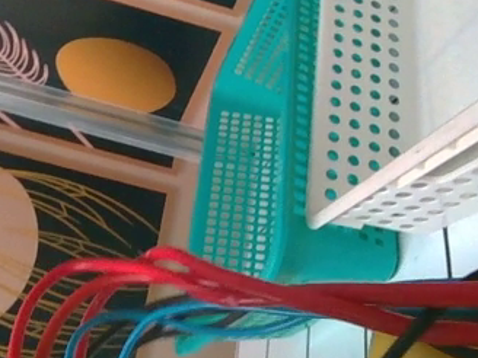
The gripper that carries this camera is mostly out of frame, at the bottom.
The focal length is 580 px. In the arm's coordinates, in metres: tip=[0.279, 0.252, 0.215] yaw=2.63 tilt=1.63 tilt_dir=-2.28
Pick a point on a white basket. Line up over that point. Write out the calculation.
White basket: pixel (475, 44)
Going straight down, the gripper lands: right of the picture
Offset right in the picture: about 0.073 m (measured in the arm's xy plane; from this camera angle, the point appears left of the landing spot)
Offset up in the picture: about 0.301 m
Picture right, in the arm's axes = (cos(yaw), sin(yaw)) = (cos(2.63), sin(2.63)) = (-0.872, 0.490)
Picture up, in the arm's axes = (-sin(yaw), cos(yaw)) = (-0.490, -0.872)
Move = offset right * picture right + offset up * picture up = 0.073 * (-0.872, 0.490) + 0.301 * (-0.490, -0.872) = (-0.211, -0.227) m
Target = tip + move = (0.279, 0.252) + (-0.211, -0.227) = (0.068, 0.025) m
Distance to move = sqrt((-0.211)^2 + (-0.227)^2) = 0.310 m
Lined up before moving (within 0.02 m)? 0.310 >= 0.02, so no
